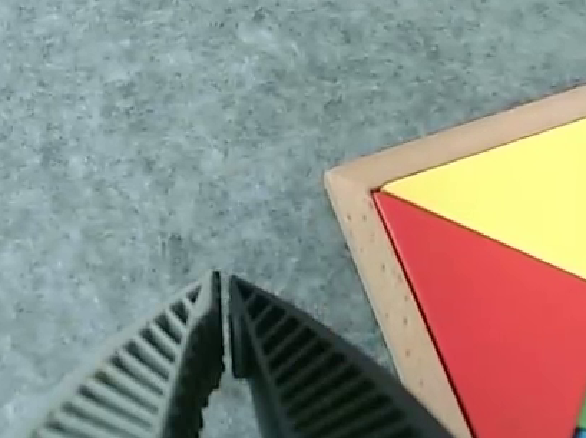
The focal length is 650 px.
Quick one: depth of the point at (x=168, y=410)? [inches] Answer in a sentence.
The point at (x=168, y=410) sits about 3.6 in away.
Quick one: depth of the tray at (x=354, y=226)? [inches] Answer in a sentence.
The tray at (x=354, y=226) sits about 6.8 in away.
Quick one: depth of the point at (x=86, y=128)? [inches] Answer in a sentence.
The point at (x=86, y=128) sits about 7.2 in away.
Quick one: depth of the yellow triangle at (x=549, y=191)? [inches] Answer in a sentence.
The yellow triangle at (x=549, y=191) sits about 7.1 in away.
